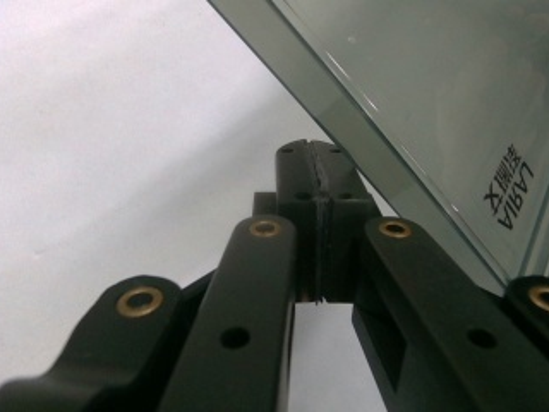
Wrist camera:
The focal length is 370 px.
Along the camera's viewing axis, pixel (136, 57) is 153 mm out.
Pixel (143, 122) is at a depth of 142 mm.
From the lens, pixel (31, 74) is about 142 mm away.
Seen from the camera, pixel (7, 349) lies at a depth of 107 mm.
